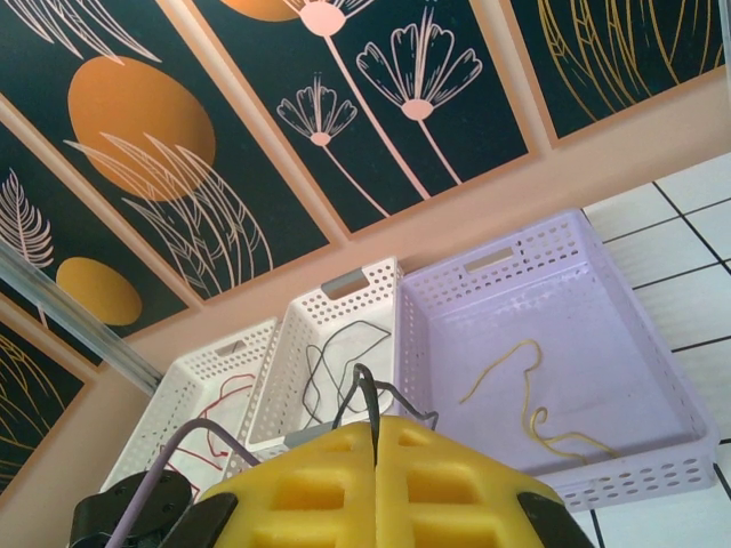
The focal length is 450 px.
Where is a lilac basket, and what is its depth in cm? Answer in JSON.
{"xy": [546, 284], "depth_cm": 60.0}
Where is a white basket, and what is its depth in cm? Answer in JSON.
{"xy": [189, 388], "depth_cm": 84.9}
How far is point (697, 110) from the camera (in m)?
0.60
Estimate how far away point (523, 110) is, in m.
0.62
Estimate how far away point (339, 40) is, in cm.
59.2
